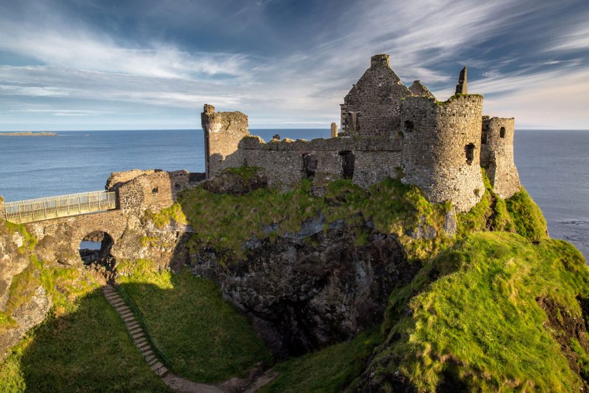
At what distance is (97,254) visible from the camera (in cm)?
3072

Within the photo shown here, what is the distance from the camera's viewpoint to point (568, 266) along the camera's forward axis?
17484 mm

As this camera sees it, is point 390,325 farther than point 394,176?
No

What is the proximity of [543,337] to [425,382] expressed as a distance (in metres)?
5.42

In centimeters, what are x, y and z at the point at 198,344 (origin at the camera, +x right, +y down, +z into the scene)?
(-686, 1061, 2505)

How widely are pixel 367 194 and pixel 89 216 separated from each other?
20.9m

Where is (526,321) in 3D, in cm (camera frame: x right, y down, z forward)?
(916, 492, 1381)

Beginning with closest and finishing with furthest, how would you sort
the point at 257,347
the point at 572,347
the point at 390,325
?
the point at 572,347 < the point at 390,325 < the point at 257,347

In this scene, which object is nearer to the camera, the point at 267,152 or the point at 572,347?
the point at 572,347

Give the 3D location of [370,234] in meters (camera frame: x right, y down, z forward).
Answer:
(5.20, 2.57, 23.86)

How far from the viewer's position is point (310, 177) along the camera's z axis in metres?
30.4

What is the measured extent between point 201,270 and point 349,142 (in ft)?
53.3

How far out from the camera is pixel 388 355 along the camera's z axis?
12.8 m

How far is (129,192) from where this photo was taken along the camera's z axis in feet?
93.6

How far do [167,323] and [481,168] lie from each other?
25.3m

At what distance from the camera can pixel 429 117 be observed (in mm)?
21562

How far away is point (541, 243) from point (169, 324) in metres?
24.6

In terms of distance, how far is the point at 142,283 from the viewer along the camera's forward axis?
1083 inches

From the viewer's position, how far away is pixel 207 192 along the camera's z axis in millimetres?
32219

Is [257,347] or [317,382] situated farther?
[257,347]

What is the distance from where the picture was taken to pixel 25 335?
2145 centimetres

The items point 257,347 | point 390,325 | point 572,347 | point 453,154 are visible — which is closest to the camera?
point 572,347

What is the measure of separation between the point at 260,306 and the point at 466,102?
20891 millimetres
